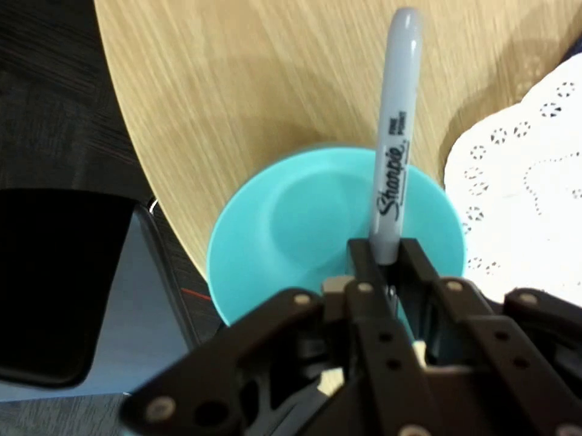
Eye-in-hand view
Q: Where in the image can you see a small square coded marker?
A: No small square coded marker in view.
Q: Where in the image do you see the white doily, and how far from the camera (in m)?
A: (576, 181), 0.326 meters
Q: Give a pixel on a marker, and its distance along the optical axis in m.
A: (394, 138), 0.141 meters
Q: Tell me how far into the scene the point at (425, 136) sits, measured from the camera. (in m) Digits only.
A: 0.317
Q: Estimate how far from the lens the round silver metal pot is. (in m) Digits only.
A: Not in view.
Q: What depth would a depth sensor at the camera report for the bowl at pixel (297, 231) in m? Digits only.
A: 0.343
